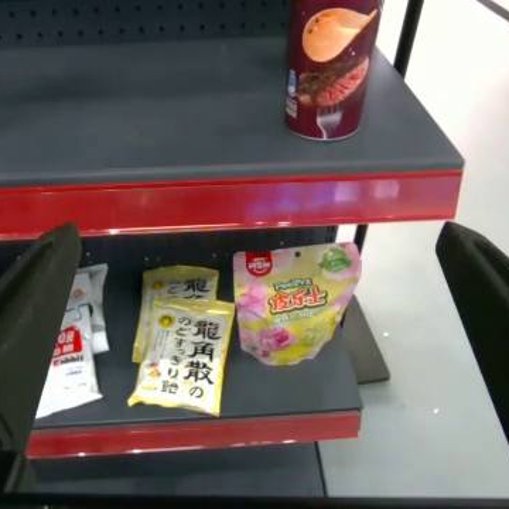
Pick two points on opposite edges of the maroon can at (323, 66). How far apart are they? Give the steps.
Real size ≈ 6.2 cm
Endpoints: (287, 62), (367, 72)
Size in pixels = sqrt((367 - 287)^2 + (72 - 62)^2) = 81 px
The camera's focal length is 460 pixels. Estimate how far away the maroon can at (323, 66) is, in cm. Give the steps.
Depth = focal length * real size / size in pixels = 460 * 6.2 / 81 = 35.2 cm
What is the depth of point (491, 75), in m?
2.555
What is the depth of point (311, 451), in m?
0.878
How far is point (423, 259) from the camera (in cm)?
167.6
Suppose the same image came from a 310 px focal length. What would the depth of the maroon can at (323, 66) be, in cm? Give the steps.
Depth = focal length * real size / size in pixels = 310 * 6.2 / 81 = 23.7 cm
